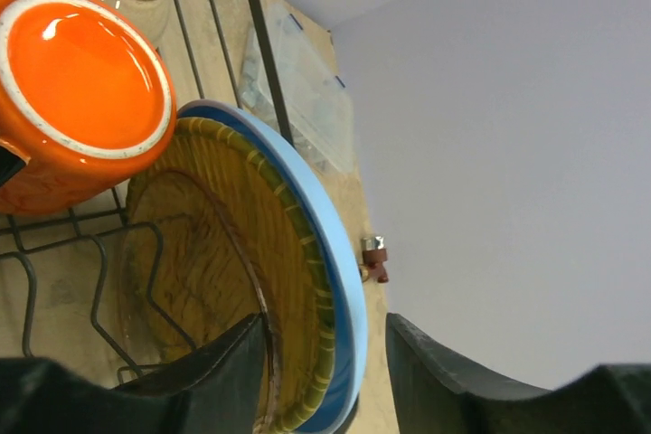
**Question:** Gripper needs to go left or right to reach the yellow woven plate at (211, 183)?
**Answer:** Left.

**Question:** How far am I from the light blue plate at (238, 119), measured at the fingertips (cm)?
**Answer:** Approximately 10 centimetres.

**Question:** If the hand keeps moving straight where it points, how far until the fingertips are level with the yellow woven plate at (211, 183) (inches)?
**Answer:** Approximately 3 inches.

